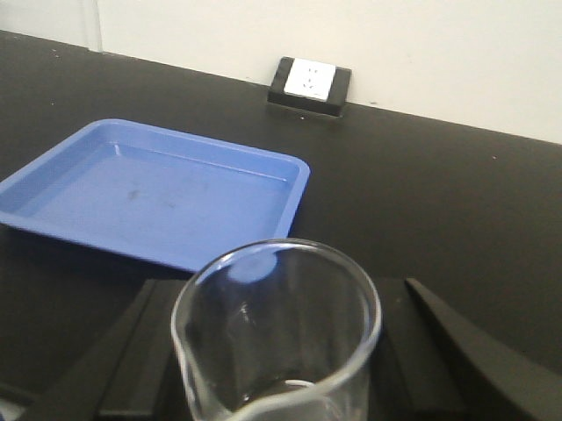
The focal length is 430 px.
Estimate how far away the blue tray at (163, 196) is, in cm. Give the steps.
Physical size ≈ 32.4 cm
Endpoints: (25, 166), (289, 224)
Size in the image = √((289 − 25)² + (224 − 166)²) = 270 px
Depth = focal length × physical size ÷ size in the image = 430 × 32.4 ÷ 270 = 51.6 cm
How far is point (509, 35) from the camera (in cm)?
77.5
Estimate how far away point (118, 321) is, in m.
0.10
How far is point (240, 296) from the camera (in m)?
0.12
